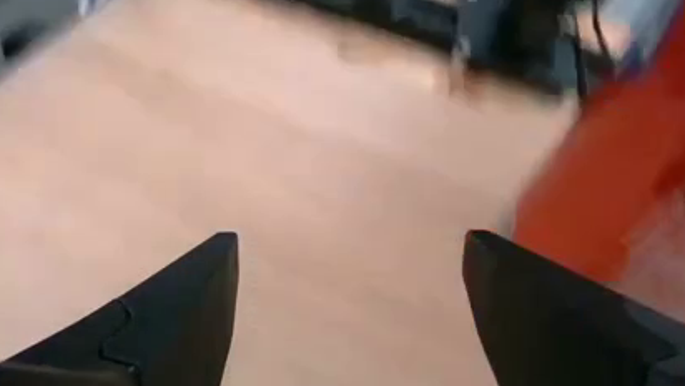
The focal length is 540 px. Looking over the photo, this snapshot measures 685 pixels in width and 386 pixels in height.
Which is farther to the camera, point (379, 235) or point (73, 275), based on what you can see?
point (379, 235)

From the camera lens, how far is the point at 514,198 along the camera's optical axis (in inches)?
7.68

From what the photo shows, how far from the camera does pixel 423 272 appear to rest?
16.6 cm

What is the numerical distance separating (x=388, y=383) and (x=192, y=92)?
117mm

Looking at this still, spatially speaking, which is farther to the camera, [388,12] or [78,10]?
[388,12]

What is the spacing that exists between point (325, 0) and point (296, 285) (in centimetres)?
14.7

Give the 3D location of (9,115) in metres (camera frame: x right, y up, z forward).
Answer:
(-0.106, 0.024, 0.162)

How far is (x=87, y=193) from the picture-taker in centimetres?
15.3

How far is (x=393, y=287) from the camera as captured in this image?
16.0 cm

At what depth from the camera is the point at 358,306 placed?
0.153 meters

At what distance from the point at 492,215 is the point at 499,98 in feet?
0.225

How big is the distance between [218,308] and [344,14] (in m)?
0.188

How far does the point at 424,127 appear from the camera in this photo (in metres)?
0.209

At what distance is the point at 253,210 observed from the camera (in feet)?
0.538

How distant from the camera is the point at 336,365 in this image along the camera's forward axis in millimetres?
141

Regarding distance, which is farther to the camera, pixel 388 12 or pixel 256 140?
pixel 388 12

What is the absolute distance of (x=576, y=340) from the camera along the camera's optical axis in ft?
0.238

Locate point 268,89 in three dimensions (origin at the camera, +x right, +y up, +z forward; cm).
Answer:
(-2.8, 3.9, 20.0)

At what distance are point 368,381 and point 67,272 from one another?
0.272ft

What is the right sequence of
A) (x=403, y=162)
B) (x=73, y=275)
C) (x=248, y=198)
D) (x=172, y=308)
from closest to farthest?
(x=172, y=308) → (x=73, y=275) → (x=248, y=198) → (x=403, y=162)

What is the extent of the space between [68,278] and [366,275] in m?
0.081

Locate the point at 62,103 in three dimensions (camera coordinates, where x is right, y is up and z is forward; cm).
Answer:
(-9.3, 2.9, 17.1)

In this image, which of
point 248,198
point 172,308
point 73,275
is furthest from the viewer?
point 248,198
